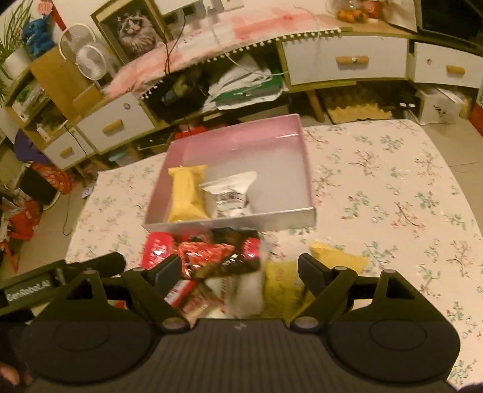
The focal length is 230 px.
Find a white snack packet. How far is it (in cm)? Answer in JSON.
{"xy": [228, 191], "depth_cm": 29.1}
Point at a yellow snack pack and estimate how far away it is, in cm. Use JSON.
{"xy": [187, 195], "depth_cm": 33.3}
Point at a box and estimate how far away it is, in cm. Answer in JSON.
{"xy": [267, 146], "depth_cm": 40.0}
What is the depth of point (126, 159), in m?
1.044
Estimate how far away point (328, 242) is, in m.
0.269
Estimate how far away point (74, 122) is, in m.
0.784
